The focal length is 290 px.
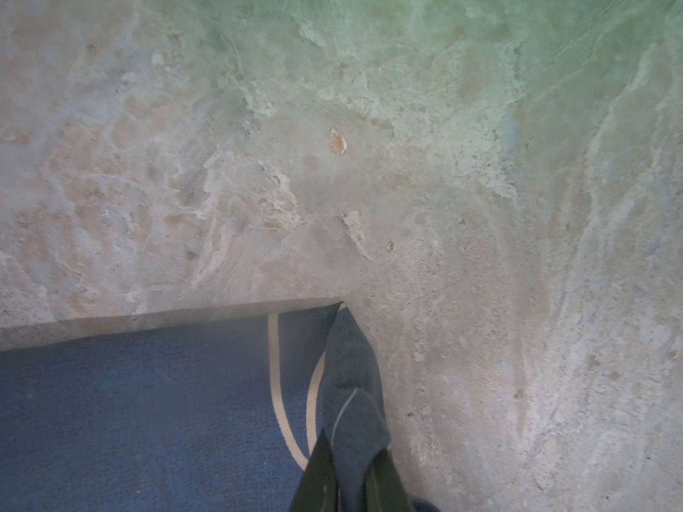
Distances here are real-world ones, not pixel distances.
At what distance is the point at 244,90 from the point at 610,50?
191 millimetres

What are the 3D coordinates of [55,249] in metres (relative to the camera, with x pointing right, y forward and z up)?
(-0.135, 0.141, 0.003)

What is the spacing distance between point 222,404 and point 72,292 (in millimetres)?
87

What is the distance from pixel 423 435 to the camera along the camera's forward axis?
140mm

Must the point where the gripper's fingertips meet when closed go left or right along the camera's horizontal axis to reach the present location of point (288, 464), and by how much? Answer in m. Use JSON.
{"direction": "left", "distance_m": 0.029}

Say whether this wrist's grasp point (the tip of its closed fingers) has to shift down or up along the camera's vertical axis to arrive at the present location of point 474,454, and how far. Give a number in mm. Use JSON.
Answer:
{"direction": "down", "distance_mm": 40}

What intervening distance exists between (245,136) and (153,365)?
110 mm

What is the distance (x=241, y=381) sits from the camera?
136 millimetres

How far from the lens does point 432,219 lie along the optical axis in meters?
0.14

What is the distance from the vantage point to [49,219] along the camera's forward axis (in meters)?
0.14

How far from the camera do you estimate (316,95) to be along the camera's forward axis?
5.76 inches

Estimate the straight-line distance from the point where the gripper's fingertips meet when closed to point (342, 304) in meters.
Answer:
0.06

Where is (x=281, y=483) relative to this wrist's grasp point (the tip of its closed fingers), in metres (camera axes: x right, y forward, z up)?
(-0.032, 0.041, -0.047)

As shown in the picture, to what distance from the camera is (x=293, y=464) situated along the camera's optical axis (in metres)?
0.14

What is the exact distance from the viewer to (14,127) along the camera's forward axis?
0.14 meters

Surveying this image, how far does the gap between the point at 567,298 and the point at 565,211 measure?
0.04 metres

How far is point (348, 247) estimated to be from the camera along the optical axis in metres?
0.14

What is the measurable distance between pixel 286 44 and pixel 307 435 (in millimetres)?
179

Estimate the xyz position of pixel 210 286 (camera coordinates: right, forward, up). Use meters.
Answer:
(-0.063, 0.141, -0.014)

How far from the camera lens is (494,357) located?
0.14 m

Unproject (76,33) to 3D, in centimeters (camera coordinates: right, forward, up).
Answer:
(-12.7, 14.6, 10.0)
